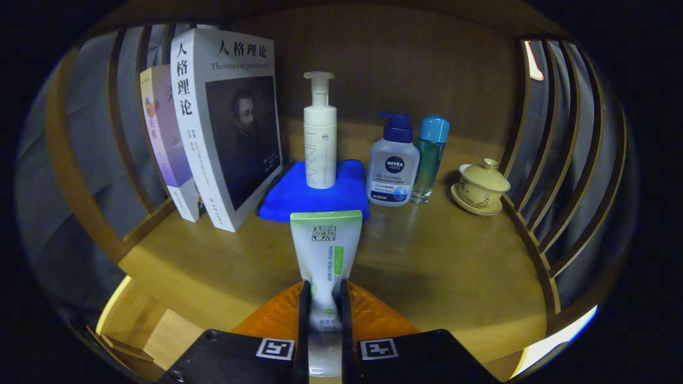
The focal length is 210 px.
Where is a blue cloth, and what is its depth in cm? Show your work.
Location: (293, 197)
Opposite edges: (270, 191), (364, 190)
Size in pixels = √((364 − 270)² + (191 − 190)²) = 94 px
Physical size ≈ 12.3 cm
Depth = focal length × physical size / size in pixels = 210 × 12.3 / 94 = 27.5 cm
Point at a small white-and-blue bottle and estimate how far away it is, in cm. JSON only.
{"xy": [394, 155], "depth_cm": 23.0}
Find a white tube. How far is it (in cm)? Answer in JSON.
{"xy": [325, 230], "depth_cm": 14.0}
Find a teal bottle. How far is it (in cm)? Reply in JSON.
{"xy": [436, 125], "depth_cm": 21.0}
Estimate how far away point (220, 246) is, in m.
0.220
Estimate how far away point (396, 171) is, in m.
0.242
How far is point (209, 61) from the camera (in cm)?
13.8
